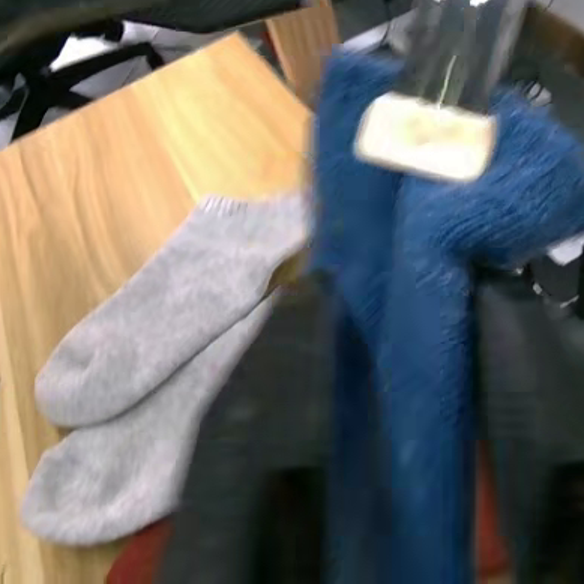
What distance is the grey sock seen at <209, 276> from the camera at, in metres? Return JSON. Answer: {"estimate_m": 0.337}
How long does the grey sock seen at <209, 276> measure from end to end, in metres? Return JSON. Answer: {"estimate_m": 0.180}
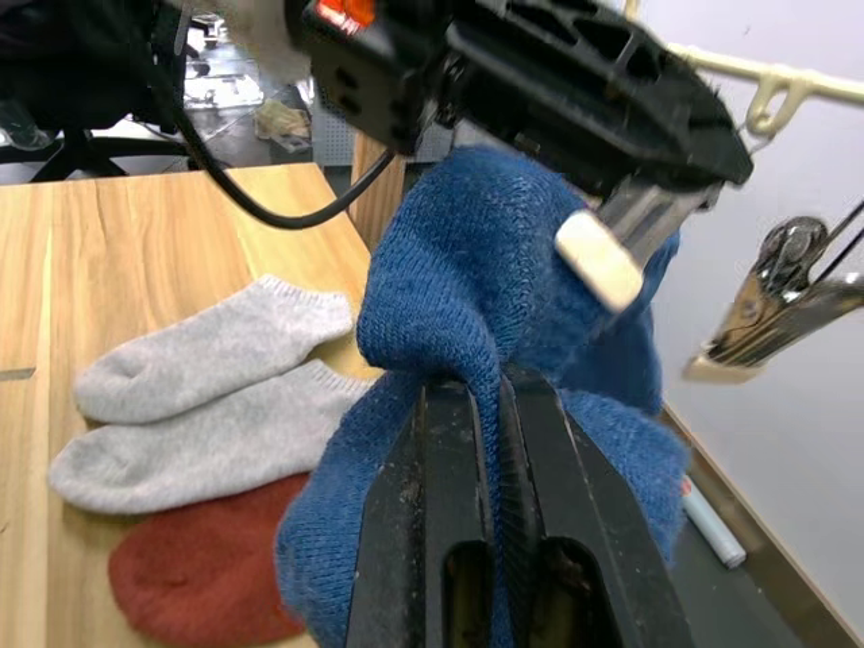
What distance is the grey sock seen at <259, 334> from the camera at, in metres? Return JSON. Answer: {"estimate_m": 0.363}
